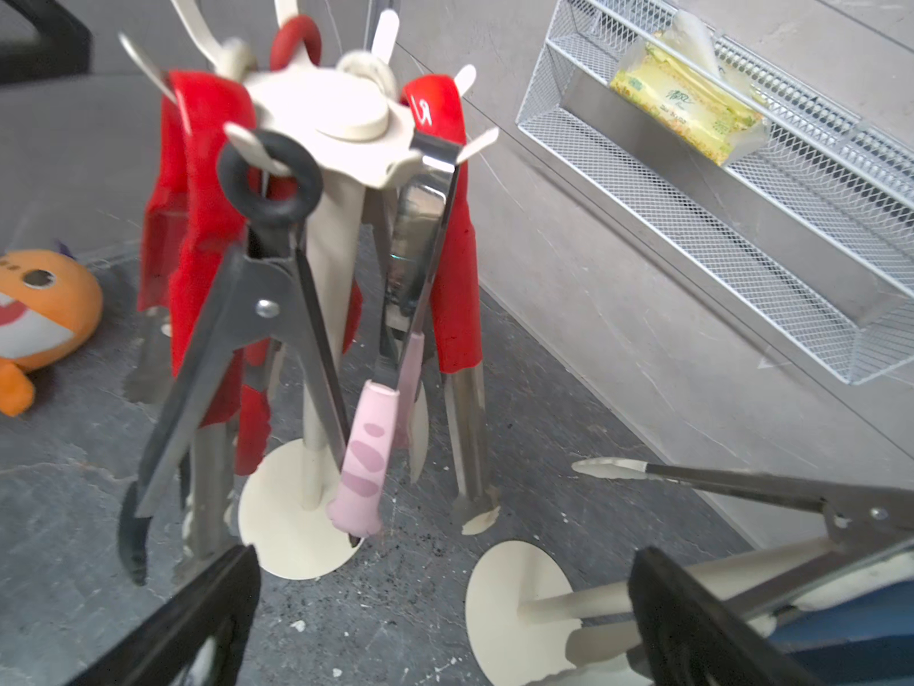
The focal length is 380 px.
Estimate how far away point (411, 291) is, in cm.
14.2
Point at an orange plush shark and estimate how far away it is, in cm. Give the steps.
Location: (19, 310)
Edge pixels: (2, 255), (17, 413)
Span in pixels = sqrt((17 - 2)^2 + (413 - 255)^2) = 159 px
Actual span: about 14.5 cm
Distance from the camera = focal length * actual span / span in pixels = 380 * 14.5 / 159 = 34.7 cm
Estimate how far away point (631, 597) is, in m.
0.096
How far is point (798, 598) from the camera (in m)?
0.152
